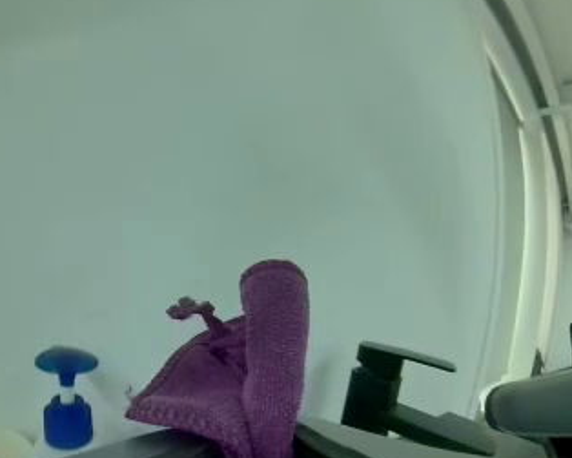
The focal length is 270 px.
What's the camera's distance to the soap dispenser at column 66, row 404? [inches] Round it. Number only. 4
Order the spot at column 398, row 223 and the purple cloth at column 272, row 455 by distance to the camera: which is closest? purple cloth at column 272, row 455
Tell me how far into the scene the spot at column 53, row 197 sits, measured from the camera. [inches] Round it. Number only. 6
How far is the spot at column 155, row 291 from where the picture was taken? [inches] Round it. Number only. 8
If I'm looking through this camera, how far away is the spot at column 330, row 369? [inches] Round it. Number only. 12
Figure out whether the spot at column 450, row 323 or the spot at column 376, row 93 is nearer the camera. spot at column 376, row 93
What's the 3D distance the spot at column 53, row 197 to the purple cloth at column 272, row 455? [inches] Round it. Number only. 8
How much distance separates the camera from the spot at column 347, row 239? [inches] Round it. Number only. 13
